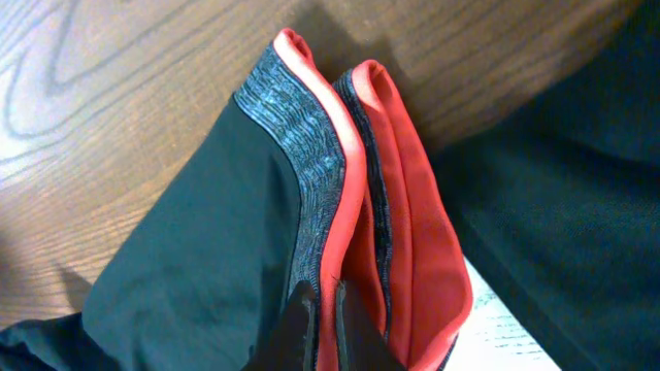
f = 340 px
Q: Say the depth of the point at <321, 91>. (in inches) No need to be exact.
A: approximately 5 inches
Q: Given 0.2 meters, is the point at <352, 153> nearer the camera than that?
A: yep
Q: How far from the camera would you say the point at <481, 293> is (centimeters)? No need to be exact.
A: approximately 16 centimeters
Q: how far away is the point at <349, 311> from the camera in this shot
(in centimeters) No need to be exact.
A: approximately 8 centimeters
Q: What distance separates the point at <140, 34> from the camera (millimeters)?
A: approximately 229 millimeters
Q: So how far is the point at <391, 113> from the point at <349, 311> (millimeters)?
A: approximately 96 millimeters
